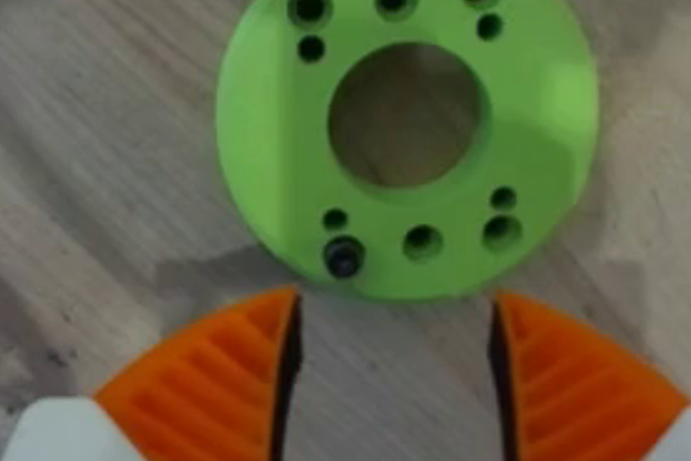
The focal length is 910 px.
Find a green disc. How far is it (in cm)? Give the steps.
Pixel: (530, 100)
Endpoints: (215, 110), (597, 110)
Apparent size = 597 - 215 = 382 px
Real size ~ 8.8 cm
Depth = focal length * real size / apparent size = 910 * 8.8 / 382 = 21.0 cm
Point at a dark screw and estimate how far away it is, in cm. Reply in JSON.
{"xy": [345, 255], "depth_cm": 21.9}
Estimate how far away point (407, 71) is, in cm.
22.4
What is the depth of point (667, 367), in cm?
25.7
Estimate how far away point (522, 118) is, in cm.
21.1
